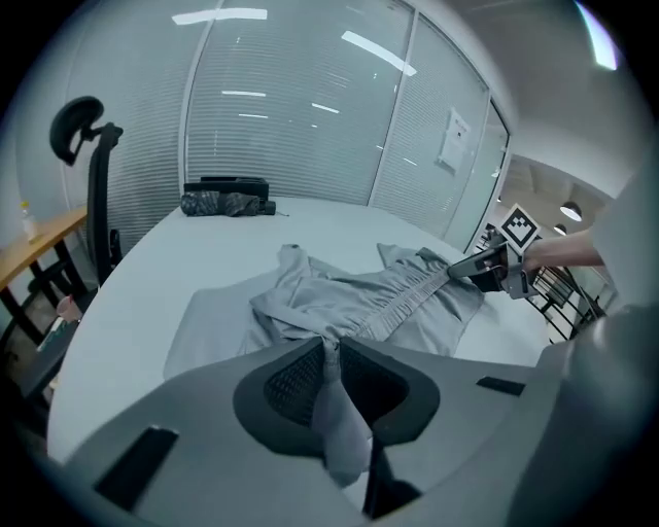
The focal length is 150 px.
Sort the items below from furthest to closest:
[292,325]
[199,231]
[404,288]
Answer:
[199,231]
[404,288]
[292,325]

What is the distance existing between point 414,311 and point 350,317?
0.086m

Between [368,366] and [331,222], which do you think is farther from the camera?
[331,222]

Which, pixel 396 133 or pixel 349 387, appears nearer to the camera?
pixel 349 387

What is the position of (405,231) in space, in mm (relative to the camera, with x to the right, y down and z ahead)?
(304, -126, 586)

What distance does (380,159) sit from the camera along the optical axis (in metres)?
0.802

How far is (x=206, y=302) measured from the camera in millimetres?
135

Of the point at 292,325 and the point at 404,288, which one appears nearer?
the point at 292,325

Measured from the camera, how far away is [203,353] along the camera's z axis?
0.095 meters

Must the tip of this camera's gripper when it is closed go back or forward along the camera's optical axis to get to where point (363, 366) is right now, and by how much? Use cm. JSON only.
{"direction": "back", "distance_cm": 3.2}

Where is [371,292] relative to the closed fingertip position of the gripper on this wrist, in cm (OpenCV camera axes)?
(4.4, -1.5, 7.9)

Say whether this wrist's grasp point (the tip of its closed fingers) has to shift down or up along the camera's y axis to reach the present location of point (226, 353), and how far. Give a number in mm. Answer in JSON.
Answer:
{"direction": "down", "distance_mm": 21}

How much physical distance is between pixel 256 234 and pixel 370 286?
24.3 cm

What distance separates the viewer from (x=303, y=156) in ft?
2.222

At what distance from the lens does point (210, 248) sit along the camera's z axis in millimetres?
222

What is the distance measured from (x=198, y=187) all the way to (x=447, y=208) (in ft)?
5.815

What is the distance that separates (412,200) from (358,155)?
56.3cm

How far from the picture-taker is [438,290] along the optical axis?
22.2 cm

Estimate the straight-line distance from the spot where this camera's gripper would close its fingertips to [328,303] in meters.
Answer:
0.055

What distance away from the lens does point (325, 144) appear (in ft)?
2.214

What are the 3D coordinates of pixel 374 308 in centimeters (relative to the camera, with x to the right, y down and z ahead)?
(4.9, 5.1, 16.5)

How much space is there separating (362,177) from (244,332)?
95.0 centimetres

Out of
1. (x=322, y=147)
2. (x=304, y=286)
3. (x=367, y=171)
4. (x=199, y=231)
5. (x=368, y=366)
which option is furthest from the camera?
(x=367, y=171)

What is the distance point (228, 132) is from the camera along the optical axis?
49.7cm

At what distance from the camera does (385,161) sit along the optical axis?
0.818 m

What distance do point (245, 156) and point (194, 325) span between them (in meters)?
0.776

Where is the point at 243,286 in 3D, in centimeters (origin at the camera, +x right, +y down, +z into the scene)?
(-10.1, 2.9, 16.7)
